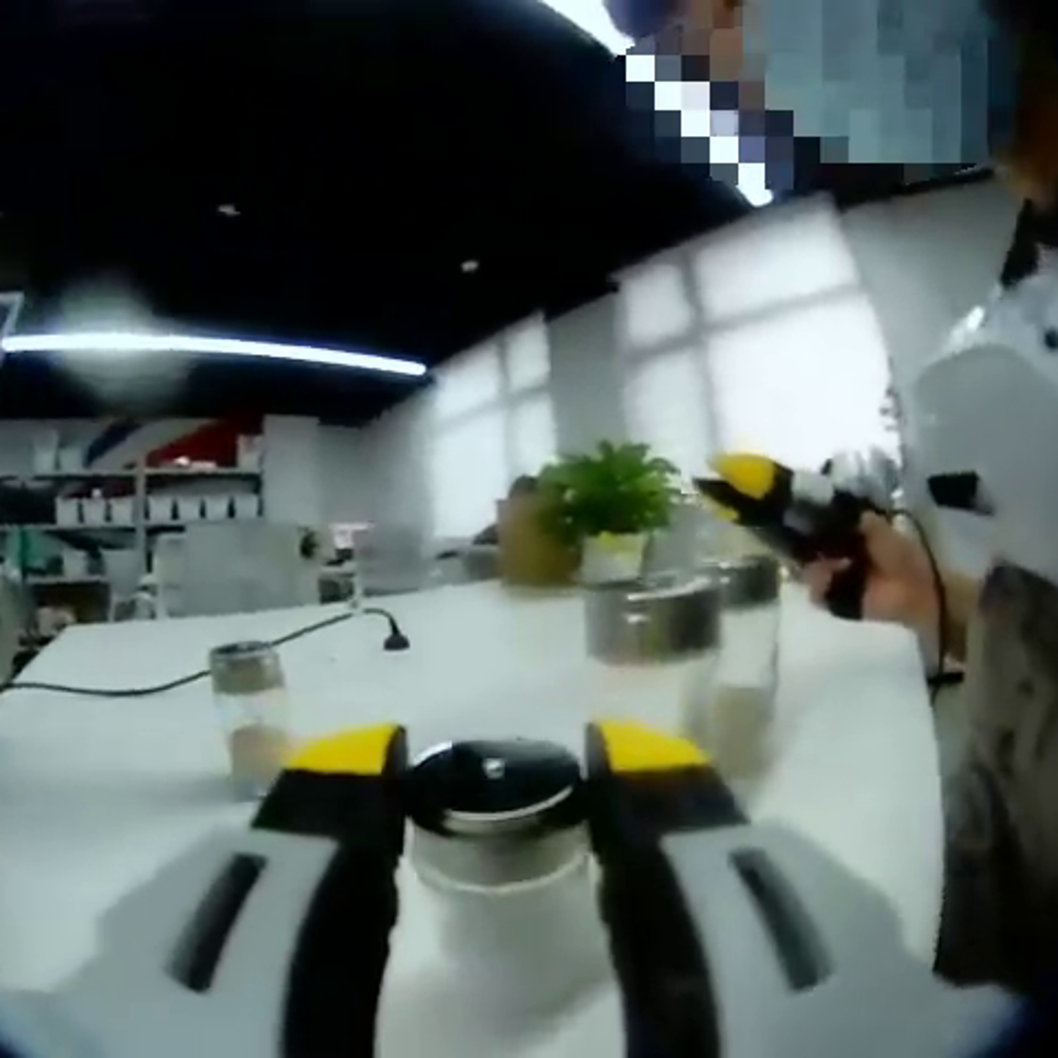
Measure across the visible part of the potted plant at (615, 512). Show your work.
Real size ≈ 33.2 cm
Edge pixels: (541, 512), (668, 512)
Apparent size = 668 - 541 = 127 px
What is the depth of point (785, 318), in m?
2.039
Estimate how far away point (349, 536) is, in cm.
334.5
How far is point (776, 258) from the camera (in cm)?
199.6
